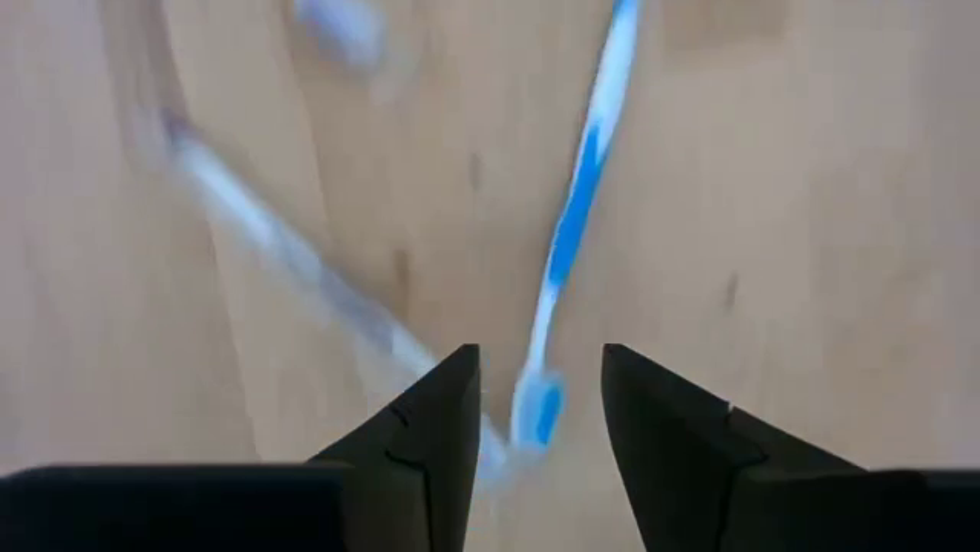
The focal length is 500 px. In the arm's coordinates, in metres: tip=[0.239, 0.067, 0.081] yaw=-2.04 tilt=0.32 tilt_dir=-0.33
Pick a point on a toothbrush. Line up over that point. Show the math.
Toothbrush: at (536, 407)
Going straight down, the gripper lands at: (529, 315)
Error right in the image ≈ 0.003 m
Error up in the image ≈ -0.037 m
Image right, in the arm's axes = (cos(yaw), sin(yaw)) = (cos(-2.04), sin(-2.04)) = (-0.452, -0.892)
Image up, in the arm's axes = (-sin(yaw), cos(yaw)) = (0.892, -0.452)
Move = error right × image right + error up × image up = 0.003 × (-0.452, -0.892) + (-0.037) × (0.892, -0.452) = (-0.034, 0.014) m
Goal = tip + move = (0.239, 0.067) + (-0.034, 0.014) = (0.205, 0.081) m
Length of the move = √((-0.034)² + 0.014²) = 0.037 m
Lined up to begin with (within 0.02 m)? 0.037 ≥ 0.02, so no
